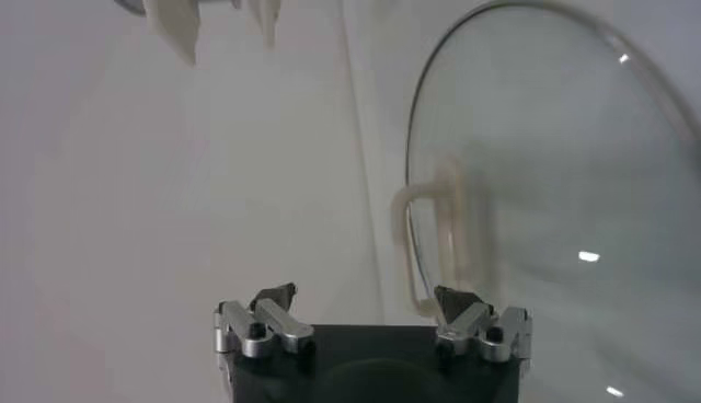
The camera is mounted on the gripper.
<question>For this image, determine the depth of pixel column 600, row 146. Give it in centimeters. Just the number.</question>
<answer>15.4</answer>
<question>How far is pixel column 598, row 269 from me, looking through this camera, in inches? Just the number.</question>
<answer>6.6</answer>
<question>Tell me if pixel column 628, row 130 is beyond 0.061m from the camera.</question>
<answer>yes</answer>
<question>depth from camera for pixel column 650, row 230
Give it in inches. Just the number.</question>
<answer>5.5</answer>
